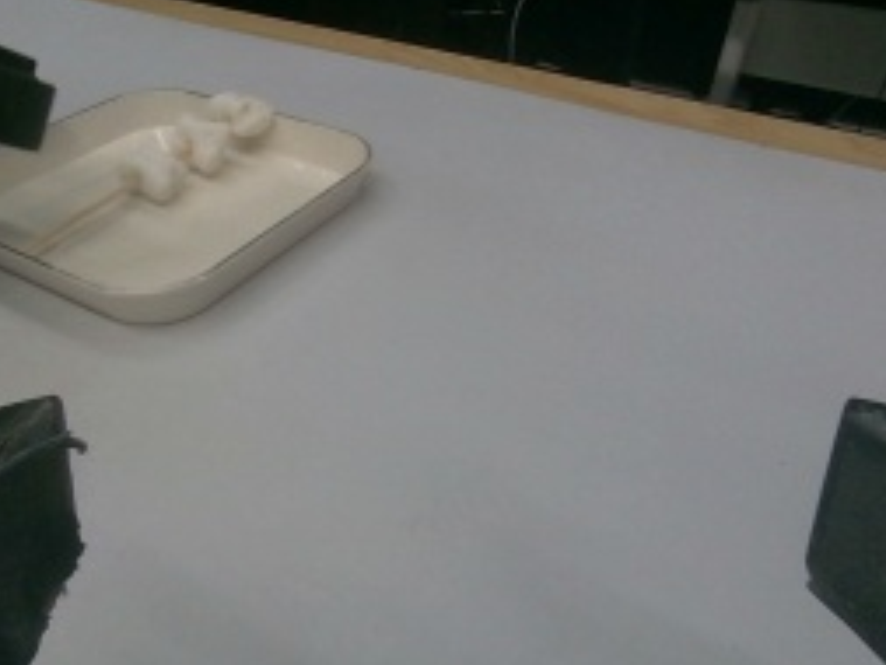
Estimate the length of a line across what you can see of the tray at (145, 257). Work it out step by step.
True span ≈ 15.5 cm
Edges: (5, 268), (334, 129)
Span in the image = √((334 − 5)² + (268 − 129)²) = 357 px
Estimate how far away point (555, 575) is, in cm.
18.8
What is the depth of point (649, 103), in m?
0.471
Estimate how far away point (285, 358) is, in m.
0.253
